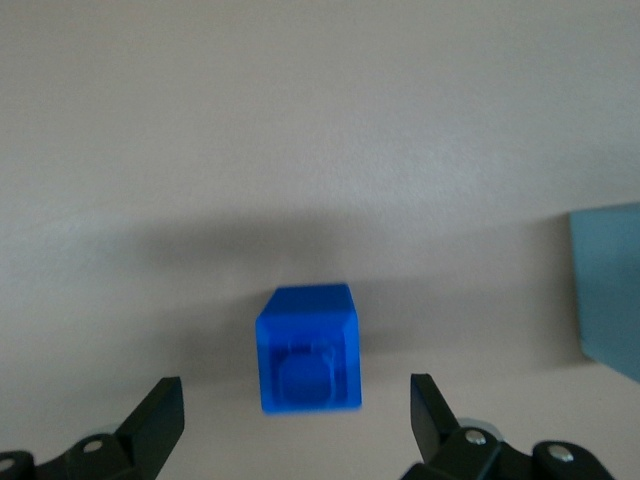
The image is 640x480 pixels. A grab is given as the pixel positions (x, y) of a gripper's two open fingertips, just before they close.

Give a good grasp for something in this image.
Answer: [[242, 348], [377, 341]]

